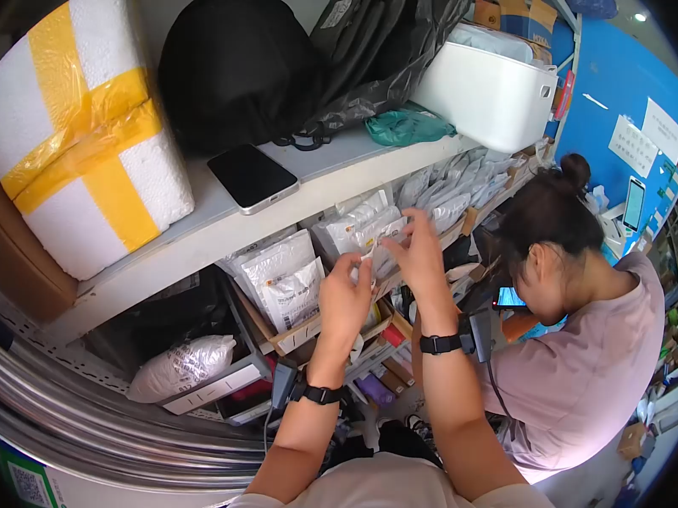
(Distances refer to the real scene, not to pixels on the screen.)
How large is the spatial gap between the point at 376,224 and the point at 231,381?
35.2cm

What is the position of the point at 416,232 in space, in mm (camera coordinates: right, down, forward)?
(115, -31, 370)

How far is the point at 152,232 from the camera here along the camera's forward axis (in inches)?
8.85

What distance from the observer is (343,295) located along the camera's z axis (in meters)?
0.346

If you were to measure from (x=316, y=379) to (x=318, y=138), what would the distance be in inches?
12.99

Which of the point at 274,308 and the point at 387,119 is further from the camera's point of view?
the point at 274,308

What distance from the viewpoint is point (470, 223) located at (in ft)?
1.891

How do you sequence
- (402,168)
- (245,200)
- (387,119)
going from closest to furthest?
(245,200)
(387,119)
(402,168)

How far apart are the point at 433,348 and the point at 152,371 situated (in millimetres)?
403

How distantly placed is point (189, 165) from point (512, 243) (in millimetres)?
536

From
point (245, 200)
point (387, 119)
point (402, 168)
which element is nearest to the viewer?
point (245, 200)

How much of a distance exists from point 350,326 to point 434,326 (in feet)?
0.374

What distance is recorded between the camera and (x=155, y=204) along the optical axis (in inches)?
8.29

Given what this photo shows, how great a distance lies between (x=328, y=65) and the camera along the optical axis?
32.5cm

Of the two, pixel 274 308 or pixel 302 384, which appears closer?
pixel 302 384

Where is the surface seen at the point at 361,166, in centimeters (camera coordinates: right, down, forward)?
(2.8, -10.8, 30.8)

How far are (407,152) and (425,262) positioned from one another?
0.155 meters

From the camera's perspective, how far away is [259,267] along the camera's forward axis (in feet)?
1.220

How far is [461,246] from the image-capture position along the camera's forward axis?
2.499ft

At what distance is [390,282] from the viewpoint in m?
0.471

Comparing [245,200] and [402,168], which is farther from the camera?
[402,168]

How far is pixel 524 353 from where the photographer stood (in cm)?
27.5

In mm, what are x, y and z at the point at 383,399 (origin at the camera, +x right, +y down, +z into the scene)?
(235, 754, 1190)
